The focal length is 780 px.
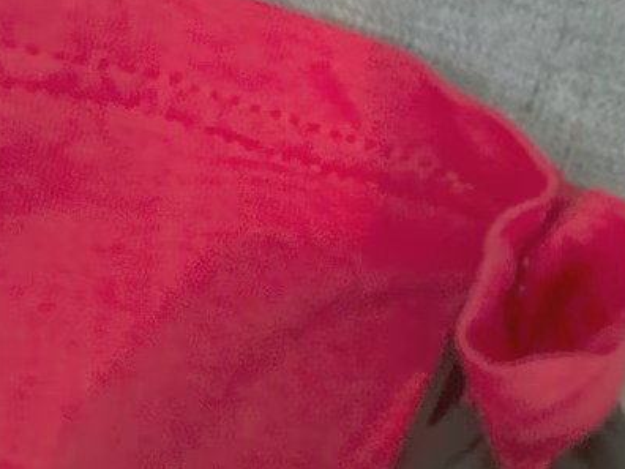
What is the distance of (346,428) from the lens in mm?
93

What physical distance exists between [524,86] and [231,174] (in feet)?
0.11

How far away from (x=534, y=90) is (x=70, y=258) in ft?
0.19

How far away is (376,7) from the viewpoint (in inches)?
3.41

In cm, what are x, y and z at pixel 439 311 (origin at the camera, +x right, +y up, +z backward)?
(1.4, -0.9, -8.8)

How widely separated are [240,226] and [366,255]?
15 mm

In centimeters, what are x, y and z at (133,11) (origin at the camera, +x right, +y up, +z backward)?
(-1.9, 2.5, -9.2)

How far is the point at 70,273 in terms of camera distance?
0.324 feet

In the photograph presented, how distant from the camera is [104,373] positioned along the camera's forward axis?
0.326ft

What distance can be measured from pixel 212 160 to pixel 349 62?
0.02 metres

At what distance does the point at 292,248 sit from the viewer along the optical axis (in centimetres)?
9.2

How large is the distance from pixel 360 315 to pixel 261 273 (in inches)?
0.49

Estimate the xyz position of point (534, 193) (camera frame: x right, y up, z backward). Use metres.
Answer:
(0.024, 0.004, -0.083)

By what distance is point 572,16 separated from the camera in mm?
81

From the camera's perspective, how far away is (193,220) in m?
0.09

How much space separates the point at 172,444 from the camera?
0.321ft

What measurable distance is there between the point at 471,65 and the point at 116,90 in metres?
0.04

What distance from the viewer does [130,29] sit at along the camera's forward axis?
9.3 cm
